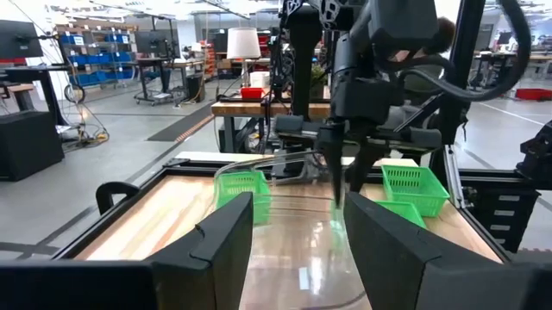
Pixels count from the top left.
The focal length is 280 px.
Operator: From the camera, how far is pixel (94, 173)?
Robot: 2.85 metres
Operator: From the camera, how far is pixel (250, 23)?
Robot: 5.10 metres
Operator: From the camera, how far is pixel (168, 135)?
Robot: 3.88 metres
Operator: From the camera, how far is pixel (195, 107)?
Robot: 5.28 metres
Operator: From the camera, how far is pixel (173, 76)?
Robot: 5.95 metres
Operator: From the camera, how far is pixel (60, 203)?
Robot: 2.33 metres
